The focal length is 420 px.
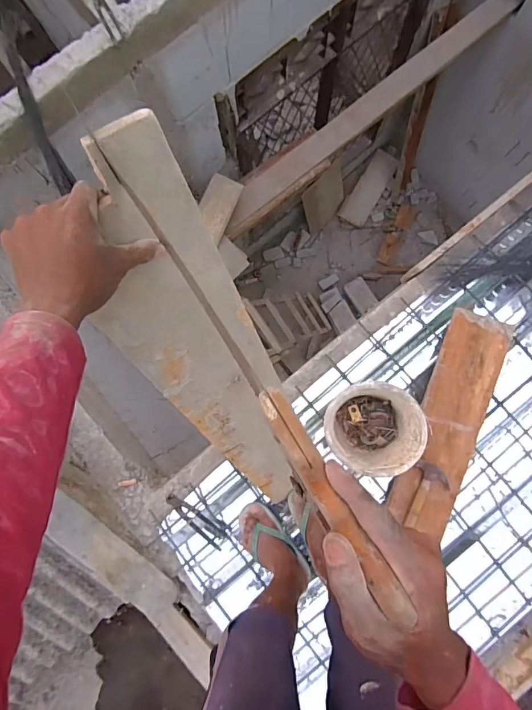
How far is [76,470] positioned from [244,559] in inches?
22.35

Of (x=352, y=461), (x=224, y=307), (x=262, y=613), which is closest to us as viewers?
(x=224, y=307)

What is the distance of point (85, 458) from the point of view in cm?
129.4

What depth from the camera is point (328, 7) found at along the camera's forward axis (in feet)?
6.720

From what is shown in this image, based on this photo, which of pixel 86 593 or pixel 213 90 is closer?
pixel 86 593

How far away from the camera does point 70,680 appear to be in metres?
1.548

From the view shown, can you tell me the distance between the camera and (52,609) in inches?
48.68

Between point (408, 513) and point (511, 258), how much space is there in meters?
0.840

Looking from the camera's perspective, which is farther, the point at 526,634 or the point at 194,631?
the point at 194,631

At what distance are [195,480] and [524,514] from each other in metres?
0.940

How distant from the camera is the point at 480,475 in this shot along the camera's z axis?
4.068 feet

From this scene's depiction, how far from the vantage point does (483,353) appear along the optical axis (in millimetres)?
1200

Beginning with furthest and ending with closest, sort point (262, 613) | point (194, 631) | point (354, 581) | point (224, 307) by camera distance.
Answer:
point (194, 631)
point (262, 613)
point (224, 307)
point (354, 581)

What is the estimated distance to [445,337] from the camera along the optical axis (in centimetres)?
123.3

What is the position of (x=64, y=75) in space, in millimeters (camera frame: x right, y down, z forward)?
(-683, -945, 1425)

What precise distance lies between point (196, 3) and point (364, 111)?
48.60 inches

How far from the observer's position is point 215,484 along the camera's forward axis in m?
1.281

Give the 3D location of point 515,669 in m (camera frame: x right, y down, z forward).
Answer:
(0.665, 0.837, 1.123)

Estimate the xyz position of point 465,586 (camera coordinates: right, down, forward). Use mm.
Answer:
(551, 641, 1166)

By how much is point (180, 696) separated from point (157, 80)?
2349 millimetres

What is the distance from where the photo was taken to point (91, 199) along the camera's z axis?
0.398m

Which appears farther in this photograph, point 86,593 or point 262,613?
point 86,593

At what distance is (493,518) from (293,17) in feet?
7.169
